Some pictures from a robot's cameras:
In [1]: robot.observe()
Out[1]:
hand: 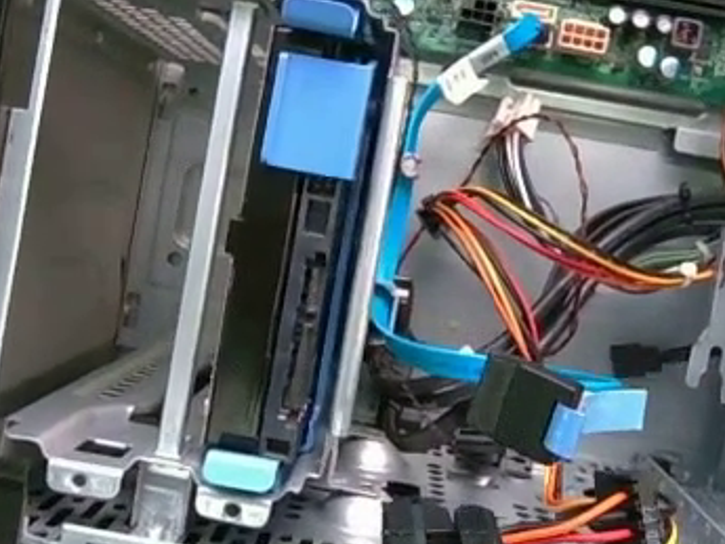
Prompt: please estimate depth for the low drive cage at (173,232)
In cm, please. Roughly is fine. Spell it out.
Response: thirty-five centimetres

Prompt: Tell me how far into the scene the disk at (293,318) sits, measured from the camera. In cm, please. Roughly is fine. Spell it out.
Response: twenty centimetres

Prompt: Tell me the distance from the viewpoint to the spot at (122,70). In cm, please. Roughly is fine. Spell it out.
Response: twenty-nine centimetres

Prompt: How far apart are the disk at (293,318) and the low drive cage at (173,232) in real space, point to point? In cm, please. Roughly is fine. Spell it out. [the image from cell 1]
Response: seventeen centimetres

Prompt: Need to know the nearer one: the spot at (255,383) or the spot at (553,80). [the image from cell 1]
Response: the spot at (255,383)

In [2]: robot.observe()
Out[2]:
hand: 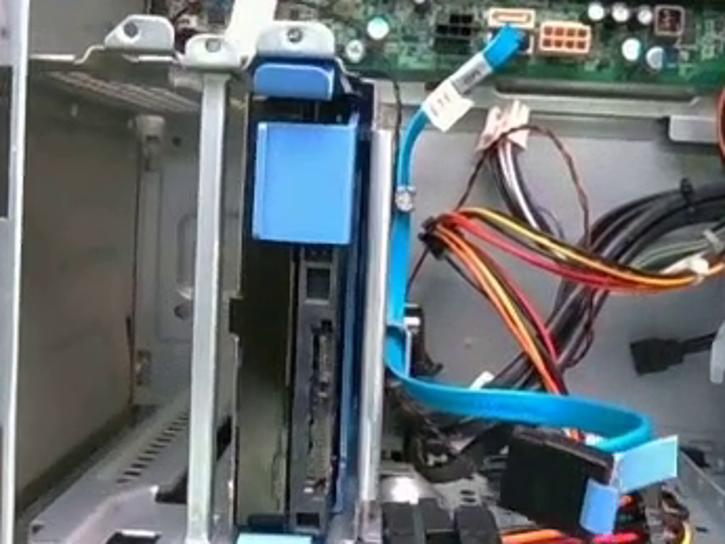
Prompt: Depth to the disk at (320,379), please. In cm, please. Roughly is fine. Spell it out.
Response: nineteen centimetres

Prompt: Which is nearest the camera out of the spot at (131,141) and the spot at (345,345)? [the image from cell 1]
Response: the spot at (345,345)

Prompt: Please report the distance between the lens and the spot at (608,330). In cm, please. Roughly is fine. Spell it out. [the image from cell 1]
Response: thirty-four centimetres

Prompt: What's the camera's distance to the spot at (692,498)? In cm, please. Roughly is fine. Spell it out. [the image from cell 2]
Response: thirty centimetres

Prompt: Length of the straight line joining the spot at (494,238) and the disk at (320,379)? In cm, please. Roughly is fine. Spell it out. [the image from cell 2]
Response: ten centimetres

